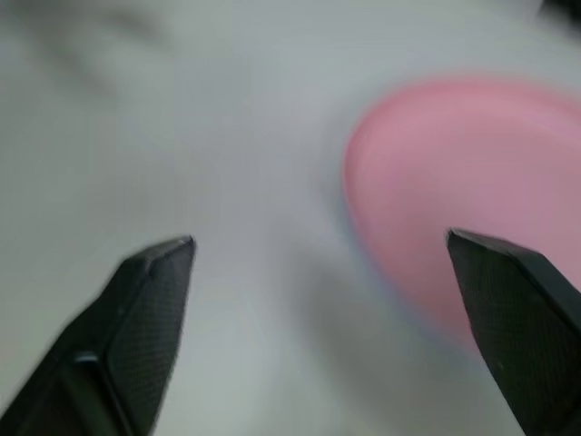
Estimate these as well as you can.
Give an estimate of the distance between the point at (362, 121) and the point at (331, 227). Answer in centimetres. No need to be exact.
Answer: About 8cm.
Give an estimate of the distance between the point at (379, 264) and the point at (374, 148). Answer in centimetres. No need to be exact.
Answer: About 9cm.
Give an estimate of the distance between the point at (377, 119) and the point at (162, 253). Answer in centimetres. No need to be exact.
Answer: About 20cm.
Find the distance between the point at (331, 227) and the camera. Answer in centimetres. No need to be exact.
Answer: About 21cm.
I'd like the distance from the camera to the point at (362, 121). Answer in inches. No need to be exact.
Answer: About 9in.
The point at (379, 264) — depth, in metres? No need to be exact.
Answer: About 0.19m.
